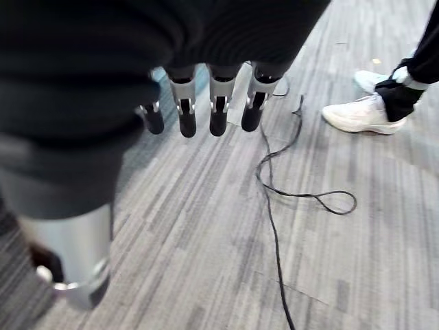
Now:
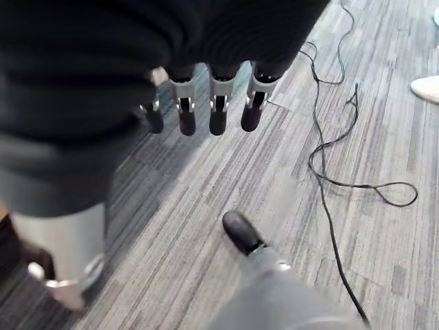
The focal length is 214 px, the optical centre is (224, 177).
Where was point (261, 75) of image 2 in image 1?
on the gripper
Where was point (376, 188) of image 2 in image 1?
on the gripper
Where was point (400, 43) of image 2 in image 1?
on the gripper
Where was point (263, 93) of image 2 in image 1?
on the gripper
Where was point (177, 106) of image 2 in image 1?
on the gripper
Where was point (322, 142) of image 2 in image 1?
on the gripper
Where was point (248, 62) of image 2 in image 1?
on the gripper
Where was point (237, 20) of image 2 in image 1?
on the gripper
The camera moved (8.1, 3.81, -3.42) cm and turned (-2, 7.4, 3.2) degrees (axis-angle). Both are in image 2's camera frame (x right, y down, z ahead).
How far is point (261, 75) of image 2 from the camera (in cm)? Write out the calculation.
Match in image 1: it moves with the camera, so can't triangulate
Depth by eye ≈ 13.4 cm
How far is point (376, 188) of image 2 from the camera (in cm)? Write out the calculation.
Match in image 1: it moves with the camera, so can't triangulate
Depth by eye ≈ 7.1 cm
